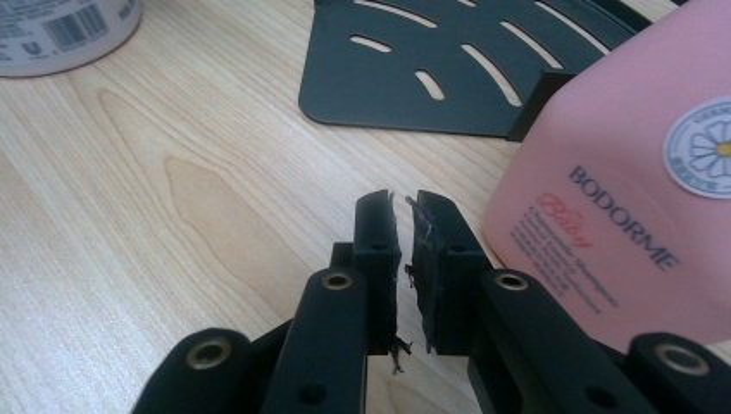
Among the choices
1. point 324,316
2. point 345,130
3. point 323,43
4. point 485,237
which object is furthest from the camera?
point 323,43

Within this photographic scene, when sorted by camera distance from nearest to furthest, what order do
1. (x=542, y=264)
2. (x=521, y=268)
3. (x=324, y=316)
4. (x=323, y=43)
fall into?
1. (x=324, y=316)
2. (x=542, y=264)
3. (x=521, y=268)
4. (x=323, y=43)

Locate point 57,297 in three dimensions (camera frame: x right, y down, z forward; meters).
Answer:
(-0.104, 0.031, 0.126)

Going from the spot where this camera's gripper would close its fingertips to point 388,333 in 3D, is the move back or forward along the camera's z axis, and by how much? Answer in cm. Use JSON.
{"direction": "back", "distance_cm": 3.4}

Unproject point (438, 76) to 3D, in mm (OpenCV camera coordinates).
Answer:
(40, -70, 202)

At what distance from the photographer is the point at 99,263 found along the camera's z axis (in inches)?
5.25

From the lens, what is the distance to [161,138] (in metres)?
0.166

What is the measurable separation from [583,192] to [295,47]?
17.2 centimetres

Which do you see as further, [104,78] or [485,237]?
[104,78]

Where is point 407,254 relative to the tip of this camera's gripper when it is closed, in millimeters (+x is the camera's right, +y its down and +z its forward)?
(7, 11, 22)

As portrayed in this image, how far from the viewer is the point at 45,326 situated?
0.396ft

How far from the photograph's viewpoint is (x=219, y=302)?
0.423 ft

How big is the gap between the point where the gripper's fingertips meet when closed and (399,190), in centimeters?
5.1

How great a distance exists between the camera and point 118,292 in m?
0.128

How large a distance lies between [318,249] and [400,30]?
151 mm

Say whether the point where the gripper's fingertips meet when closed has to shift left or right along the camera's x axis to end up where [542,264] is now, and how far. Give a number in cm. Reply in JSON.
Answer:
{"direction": "right", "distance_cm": 4.0}

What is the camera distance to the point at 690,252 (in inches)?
3.00

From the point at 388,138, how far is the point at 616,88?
0.341 feet

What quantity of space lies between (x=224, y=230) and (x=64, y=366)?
6.3 centimetres

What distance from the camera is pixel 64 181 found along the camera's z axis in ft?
0.494

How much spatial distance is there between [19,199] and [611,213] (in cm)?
20.1

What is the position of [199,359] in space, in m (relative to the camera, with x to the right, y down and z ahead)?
(-0.025, 0.023, 0.056)

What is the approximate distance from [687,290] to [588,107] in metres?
0.045

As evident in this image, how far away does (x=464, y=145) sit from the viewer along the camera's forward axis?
17.8cm

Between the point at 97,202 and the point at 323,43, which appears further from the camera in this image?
the point at 323,43

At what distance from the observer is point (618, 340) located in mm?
85

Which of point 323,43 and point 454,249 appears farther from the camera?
point 323,43
